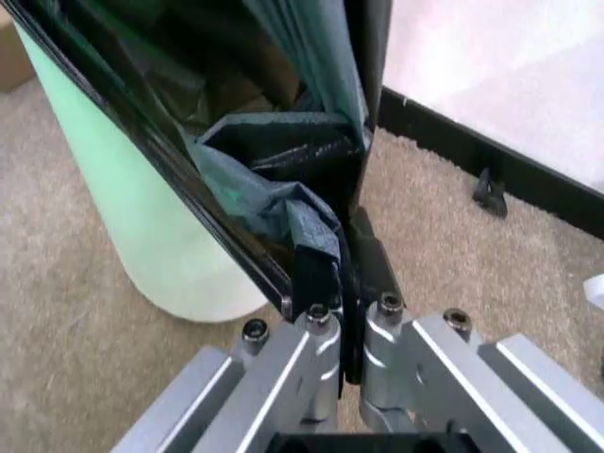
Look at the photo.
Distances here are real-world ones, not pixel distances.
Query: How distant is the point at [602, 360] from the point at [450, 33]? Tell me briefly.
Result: Roughly 35.5 centimeters in a straight line.
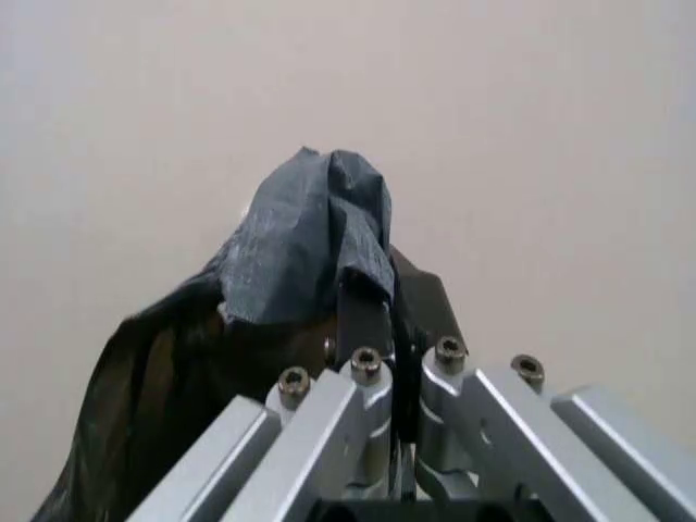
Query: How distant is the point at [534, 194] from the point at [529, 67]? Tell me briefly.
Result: Roughly 9.2 centimeters in a straight line.
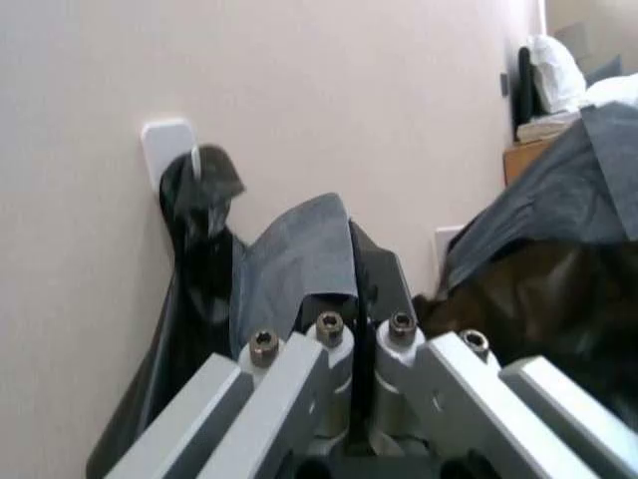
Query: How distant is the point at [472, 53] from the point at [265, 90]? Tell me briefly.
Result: Roughly 106.1 centimeters in a straight line.
